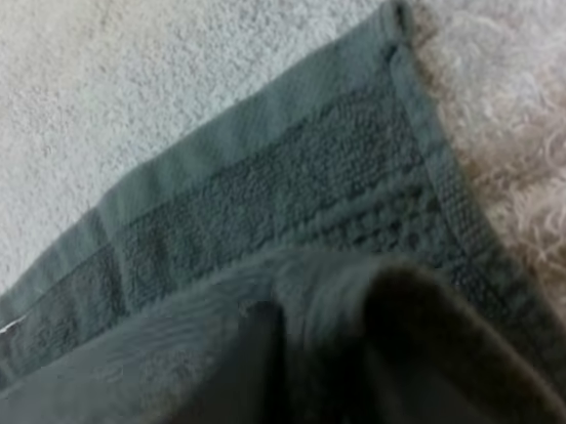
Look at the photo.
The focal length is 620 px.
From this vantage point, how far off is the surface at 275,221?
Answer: 14.9 centimetres
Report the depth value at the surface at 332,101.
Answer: 13.6 centimetres
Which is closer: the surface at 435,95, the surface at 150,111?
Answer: The surface at 435,95
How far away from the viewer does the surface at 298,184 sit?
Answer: 14.5 centimetres
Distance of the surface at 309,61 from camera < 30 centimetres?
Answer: Yes
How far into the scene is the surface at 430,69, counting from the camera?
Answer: 15.8 centimetres
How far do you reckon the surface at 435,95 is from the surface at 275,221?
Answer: 5.1 centimetres
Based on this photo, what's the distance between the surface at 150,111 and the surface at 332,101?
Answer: 10.8 centimetres
